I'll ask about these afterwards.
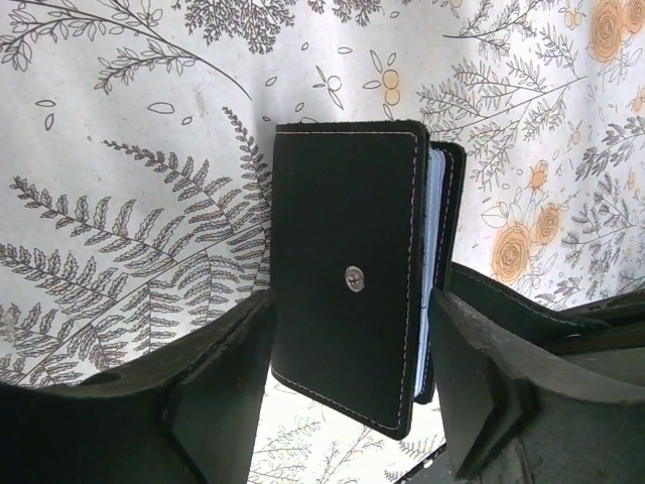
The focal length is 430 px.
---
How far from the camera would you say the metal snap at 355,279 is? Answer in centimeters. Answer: About 14.6 centimeters from the camera.
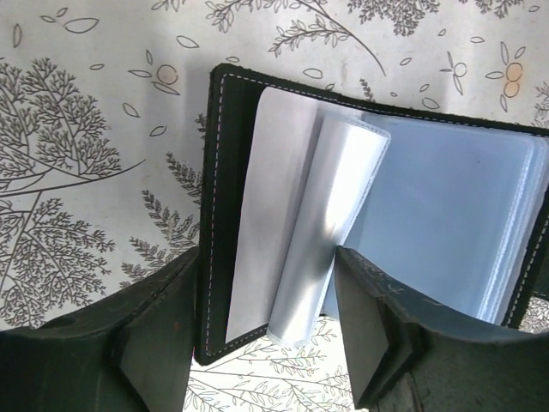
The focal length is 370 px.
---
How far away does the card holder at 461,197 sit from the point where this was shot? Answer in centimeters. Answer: Depth: 14.0 centimeters.
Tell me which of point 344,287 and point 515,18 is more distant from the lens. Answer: Point 515,18 is farther.
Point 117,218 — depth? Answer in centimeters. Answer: It's 14.9 centimeters away.
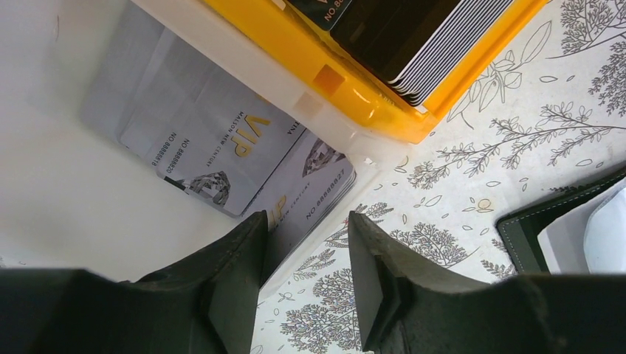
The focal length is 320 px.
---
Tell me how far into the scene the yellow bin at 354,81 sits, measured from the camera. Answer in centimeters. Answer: The camera is 8.9 centimeters from the yellow bin at 354,81.
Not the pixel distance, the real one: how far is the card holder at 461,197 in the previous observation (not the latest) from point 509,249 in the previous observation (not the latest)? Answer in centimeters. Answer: Roughly 2.5 centimeters.
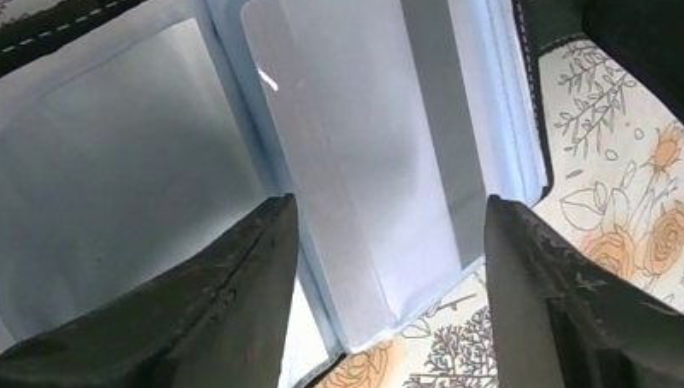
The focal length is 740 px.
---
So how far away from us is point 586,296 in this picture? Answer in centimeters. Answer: Maybe 9.1 centimeters.
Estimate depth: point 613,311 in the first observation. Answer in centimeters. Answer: The depth is 12.6 centimeters.
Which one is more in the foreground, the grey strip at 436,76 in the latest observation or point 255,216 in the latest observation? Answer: Looks like point 255,216 in the latest observation.
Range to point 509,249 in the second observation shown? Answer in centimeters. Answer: Roughly 13.2 centimeters from the viewpoint.
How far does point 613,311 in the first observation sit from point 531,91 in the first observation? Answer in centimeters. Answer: Estimated: 17.8 centimeters.
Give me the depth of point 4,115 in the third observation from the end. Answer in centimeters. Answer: Roughly 13.0 centimeters from the viewpoint.
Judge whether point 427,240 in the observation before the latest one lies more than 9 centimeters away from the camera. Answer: Yes.
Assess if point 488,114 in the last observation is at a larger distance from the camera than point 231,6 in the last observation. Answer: Yes.
